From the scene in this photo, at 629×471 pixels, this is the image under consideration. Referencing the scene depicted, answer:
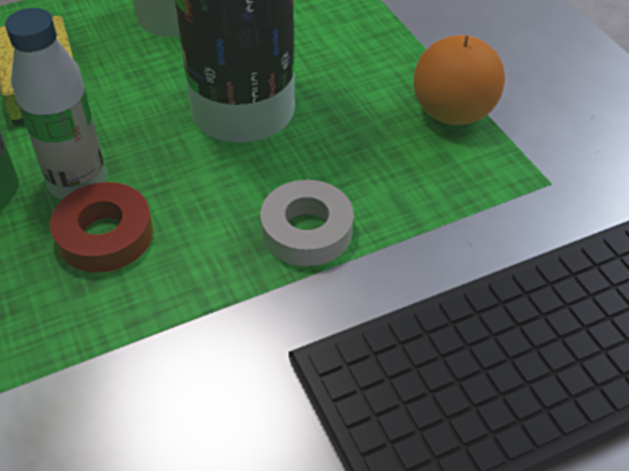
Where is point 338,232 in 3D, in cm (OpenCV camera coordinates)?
(1.7, -0.2, 56.8)

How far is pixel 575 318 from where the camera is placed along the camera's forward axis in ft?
1.738

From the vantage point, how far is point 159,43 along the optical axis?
0.736 m

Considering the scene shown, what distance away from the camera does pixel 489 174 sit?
632 millimetres

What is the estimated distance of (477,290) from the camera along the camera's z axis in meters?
0.540

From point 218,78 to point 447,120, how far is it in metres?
0.184

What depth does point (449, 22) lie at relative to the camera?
2.497ft

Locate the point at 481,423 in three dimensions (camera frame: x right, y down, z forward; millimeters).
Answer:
(98, 111, 477)

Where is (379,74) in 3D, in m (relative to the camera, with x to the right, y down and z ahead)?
(0.057, -0.141, 0.710)

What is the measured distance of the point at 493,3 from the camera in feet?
2.563

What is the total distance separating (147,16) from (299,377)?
0.393m

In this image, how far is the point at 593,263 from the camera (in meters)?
0.559

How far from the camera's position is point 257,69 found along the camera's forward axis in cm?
60.1

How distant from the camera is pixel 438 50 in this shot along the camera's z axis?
63.2 cm
